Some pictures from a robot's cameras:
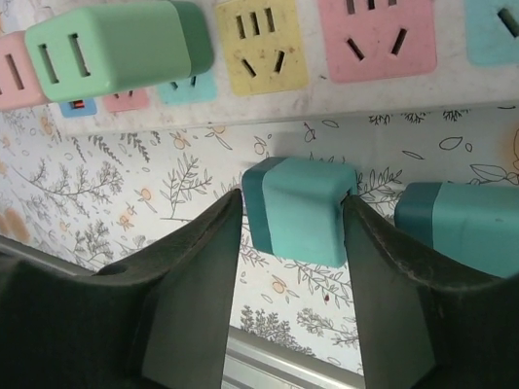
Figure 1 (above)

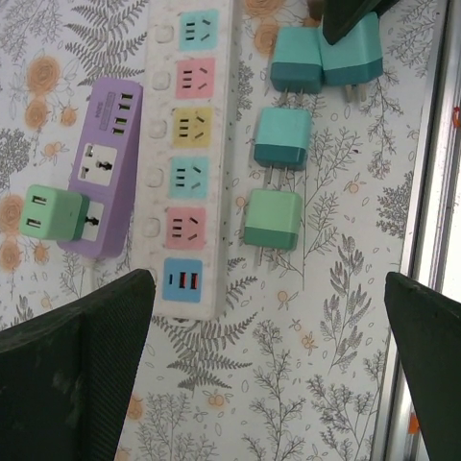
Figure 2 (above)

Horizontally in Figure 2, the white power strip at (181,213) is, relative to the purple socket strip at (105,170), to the right.
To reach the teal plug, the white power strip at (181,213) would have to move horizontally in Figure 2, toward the left.
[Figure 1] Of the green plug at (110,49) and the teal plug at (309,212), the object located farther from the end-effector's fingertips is the green plug.
